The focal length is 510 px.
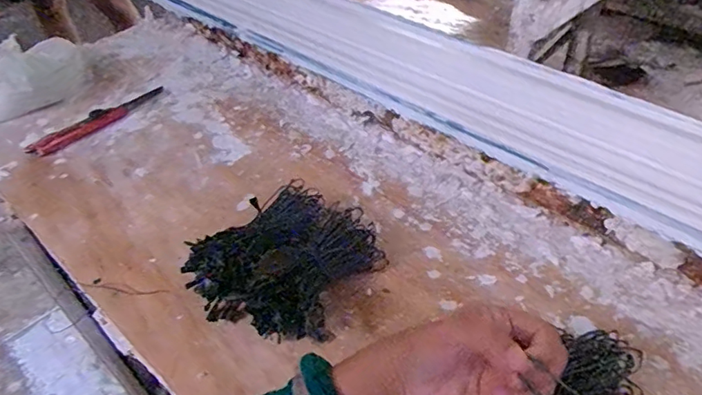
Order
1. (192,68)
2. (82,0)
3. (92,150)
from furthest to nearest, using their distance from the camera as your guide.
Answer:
(82,0) → (192,68) → (92,150)

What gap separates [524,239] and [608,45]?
7.048 ft

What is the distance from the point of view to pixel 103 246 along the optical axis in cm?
56.5

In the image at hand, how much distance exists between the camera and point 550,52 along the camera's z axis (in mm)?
1997

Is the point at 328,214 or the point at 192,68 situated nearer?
the point at 328,214

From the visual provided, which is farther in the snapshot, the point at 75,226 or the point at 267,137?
the point at 267,137

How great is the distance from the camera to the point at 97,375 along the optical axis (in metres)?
1.300

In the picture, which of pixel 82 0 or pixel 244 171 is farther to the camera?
pixel 82 0

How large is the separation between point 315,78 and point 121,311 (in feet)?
1.319

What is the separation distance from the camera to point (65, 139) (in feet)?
2.266

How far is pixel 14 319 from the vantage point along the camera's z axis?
142.2 cm

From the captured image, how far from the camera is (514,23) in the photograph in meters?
1.536

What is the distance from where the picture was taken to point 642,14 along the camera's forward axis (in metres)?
2.219

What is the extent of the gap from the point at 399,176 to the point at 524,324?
325 millimetres

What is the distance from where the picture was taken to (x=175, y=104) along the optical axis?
74.9cm

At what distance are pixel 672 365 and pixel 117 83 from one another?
79.1 centimetres

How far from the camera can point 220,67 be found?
812 millimetres

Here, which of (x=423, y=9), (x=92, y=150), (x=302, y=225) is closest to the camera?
(x=302, y=225)

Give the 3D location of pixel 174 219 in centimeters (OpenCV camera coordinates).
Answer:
(-20.2, 2.6, 58.6)

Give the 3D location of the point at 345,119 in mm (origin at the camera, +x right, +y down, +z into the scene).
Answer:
(-7, -107, 702)

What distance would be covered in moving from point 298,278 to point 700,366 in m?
0.361

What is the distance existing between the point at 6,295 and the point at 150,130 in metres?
1.186

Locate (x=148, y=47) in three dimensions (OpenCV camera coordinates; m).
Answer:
(-0.344, -0.255, 0.869)
